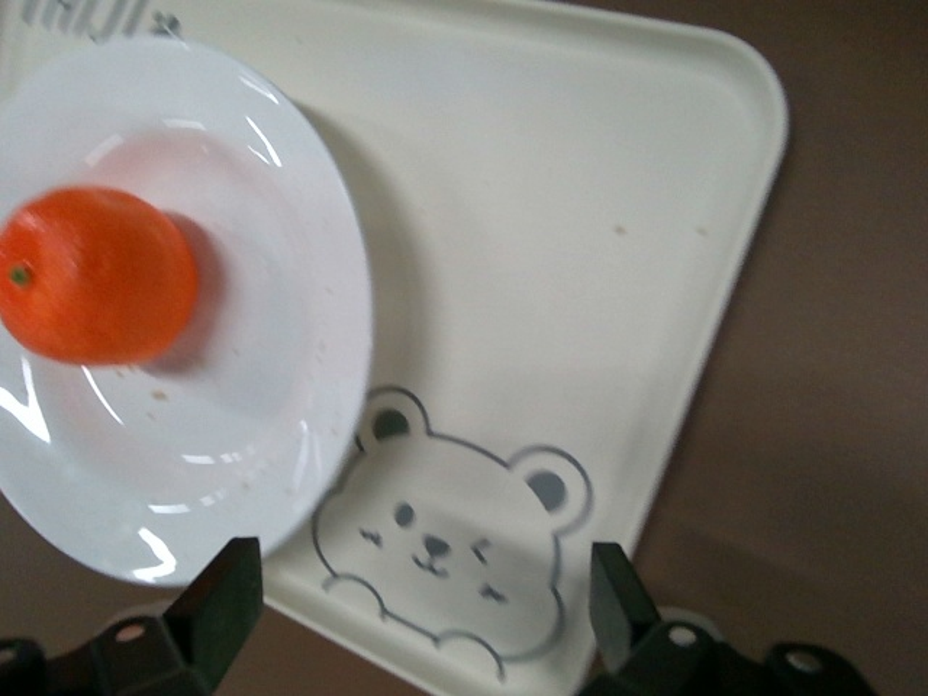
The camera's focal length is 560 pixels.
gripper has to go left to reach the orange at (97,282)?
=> Yes.
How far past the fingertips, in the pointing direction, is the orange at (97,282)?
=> 5.7 cm.
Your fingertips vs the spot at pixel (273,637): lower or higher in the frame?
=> Higher.
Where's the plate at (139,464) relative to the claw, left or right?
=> Left.
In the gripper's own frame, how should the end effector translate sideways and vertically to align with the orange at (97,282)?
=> 12.8 cm to the left, then 8.0 cm up.
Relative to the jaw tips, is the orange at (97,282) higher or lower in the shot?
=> Higher.
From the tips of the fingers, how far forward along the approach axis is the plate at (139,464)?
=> 10.6 cm.
